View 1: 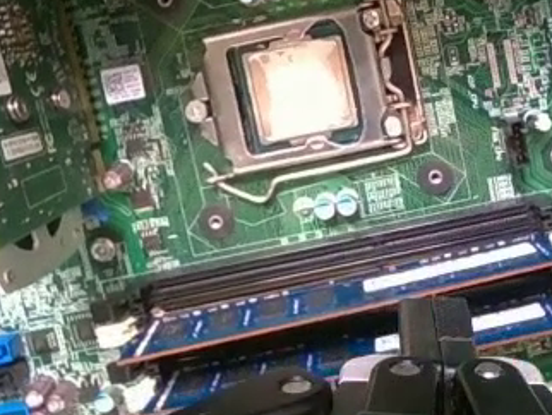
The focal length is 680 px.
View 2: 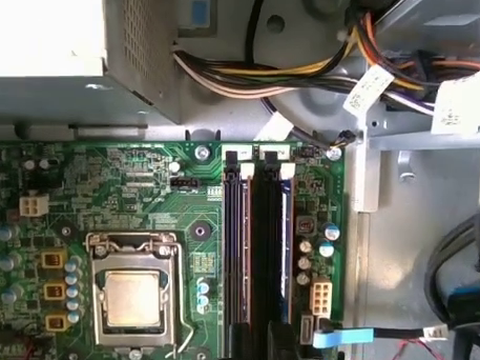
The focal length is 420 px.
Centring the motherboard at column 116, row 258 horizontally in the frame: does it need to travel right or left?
right

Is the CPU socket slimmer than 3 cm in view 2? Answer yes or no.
No

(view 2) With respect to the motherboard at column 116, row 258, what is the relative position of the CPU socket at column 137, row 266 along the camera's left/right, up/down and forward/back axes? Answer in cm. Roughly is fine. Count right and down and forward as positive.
[1, 0, 0]

